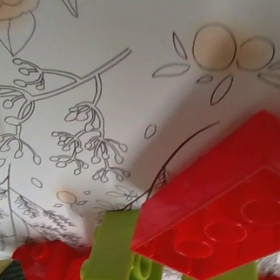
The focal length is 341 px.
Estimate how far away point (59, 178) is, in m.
0.14
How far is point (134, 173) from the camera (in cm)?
12.5
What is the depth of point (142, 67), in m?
0.09
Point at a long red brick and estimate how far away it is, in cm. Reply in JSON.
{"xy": [244, 197], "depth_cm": 8.7}
